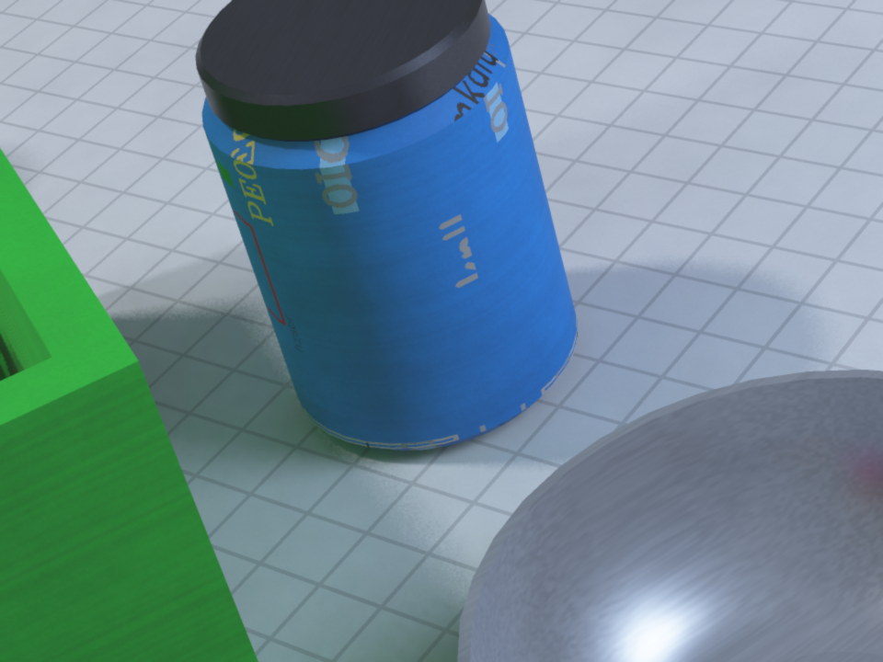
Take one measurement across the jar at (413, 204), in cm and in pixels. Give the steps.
True size ≈ 8.7 cm
Edge pixels: (245, 246), (540, 173)
Size in pixels = √((540 - 245)² + (246 - 173)²) = 304 px
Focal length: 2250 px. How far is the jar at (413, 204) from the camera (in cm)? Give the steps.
Depth = focal length · true size / size in pixels = 2250 · 8.7 / 304 = 64.4 cm
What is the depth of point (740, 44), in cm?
80.2
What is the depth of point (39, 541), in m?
0.44
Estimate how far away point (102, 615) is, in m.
0.46
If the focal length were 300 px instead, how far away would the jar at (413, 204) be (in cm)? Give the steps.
Depth = focal length · true size / size in pixels = 300 · 8.7 / 304 = 8.6 cm
